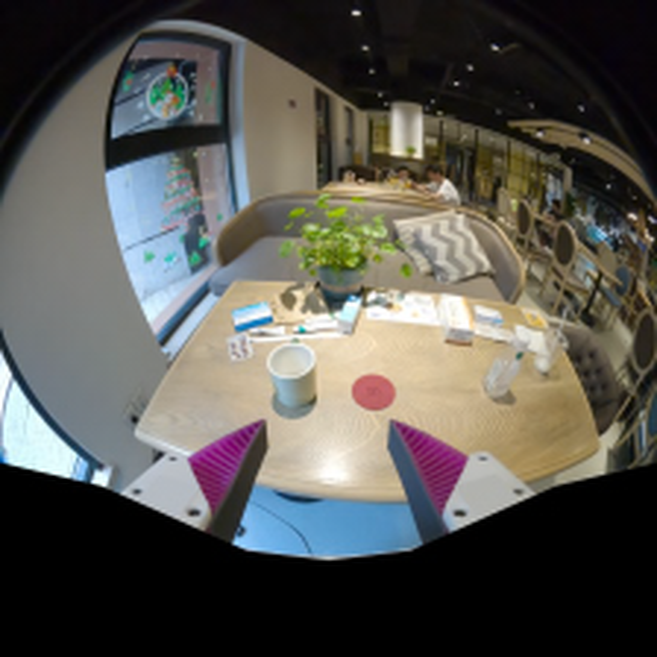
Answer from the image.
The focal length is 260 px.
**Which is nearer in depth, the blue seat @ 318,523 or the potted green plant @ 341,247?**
The potted green plant, I think.

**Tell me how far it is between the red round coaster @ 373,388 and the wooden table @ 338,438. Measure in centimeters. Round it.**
13 cm

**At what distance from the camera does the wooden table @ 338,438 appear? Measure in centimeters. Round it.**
It's 43 cm away.

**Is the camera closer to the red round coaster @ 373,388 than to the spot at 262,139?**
Yes.

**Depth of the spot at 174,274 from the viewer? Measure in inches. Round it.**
Depth: 51 in.

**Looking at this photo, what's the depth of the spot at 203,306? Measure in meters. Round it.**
It's about 1.56 m away.

